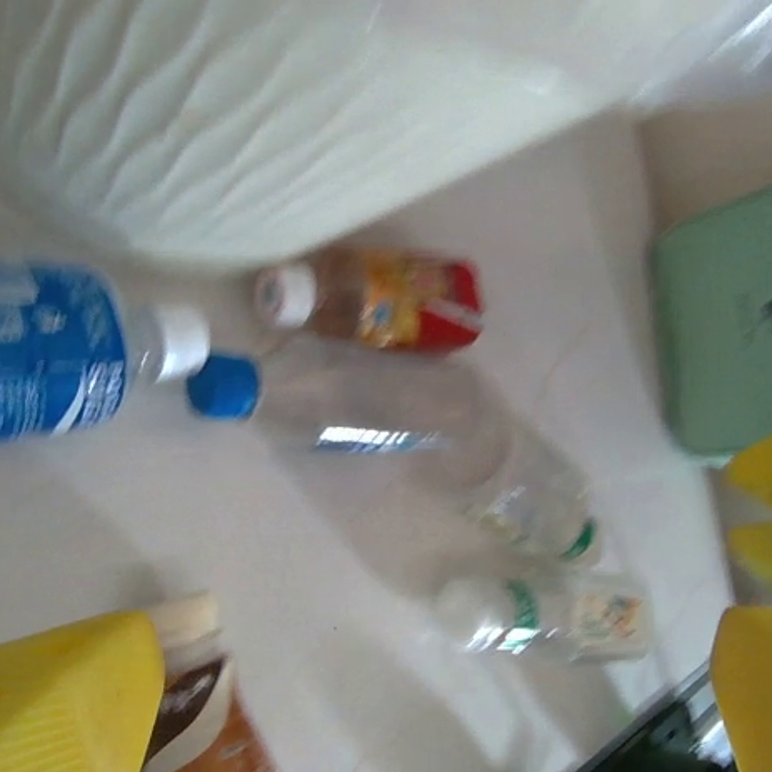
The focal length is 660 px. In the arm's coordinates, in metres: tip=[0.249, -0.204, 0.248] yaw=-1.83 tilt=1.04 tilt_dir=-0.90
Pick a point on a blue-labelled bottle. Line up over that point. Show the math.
Blue-labelled bottle: pixel (32, 350)
Where the gripper would land: (8, 625)
Offset right in the picture ≈ -0.023 m, ignoring height (the point only appears right of the landing spot because of the viewpoint)
Offset up in the picture ≈ 0.086 m
Picture right, in the arm's axes = (cos(yaw), sin(yaw)) = (cos(-1.83), sin(-1.83)) = (-0.256, -0.967)
Picture up, in the arm's axes = (-sin(yaw), cos(yaw)) = (0.967, -0.256)
Move = offset right × picture right + offset up × picture up = -0.023 × (-0.256, -0.967) + 0.086 × (0.967, -0.256) = (0.089, 0.000) m
New position = tip + move = (0.249, -0.204) + (0.089, 0.000) = (0.338, -0.204) m
Distance to move = √(0.089² + 0.000²) = 0.089 m
Already lined up (within 0.02 m)? 0.089 ≥ 0.02, so no
